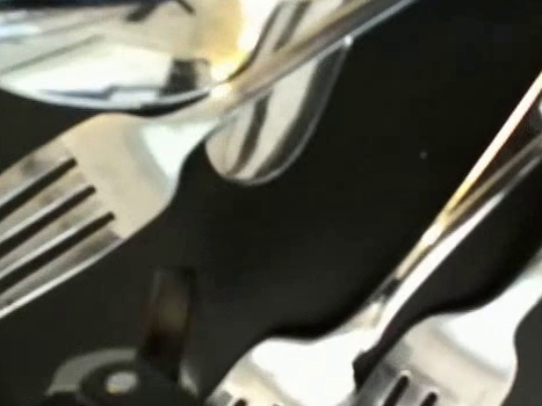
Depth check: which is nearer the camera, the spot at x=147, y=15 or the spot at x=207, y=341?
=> It's the spot at x=147, y=15.
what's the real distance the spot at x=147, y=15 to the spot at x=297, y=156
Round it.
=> Roughly 0.04 m in a straight line.
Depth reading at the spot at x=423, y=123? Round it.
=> 0.16 m.
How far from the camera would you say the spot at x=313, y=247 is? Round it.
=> Around 0.17 m.
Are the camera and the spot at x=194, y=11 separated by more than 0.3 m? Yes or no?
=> No.
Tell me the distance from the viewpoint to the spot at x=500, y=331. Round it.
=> Depth: 0.16 m.
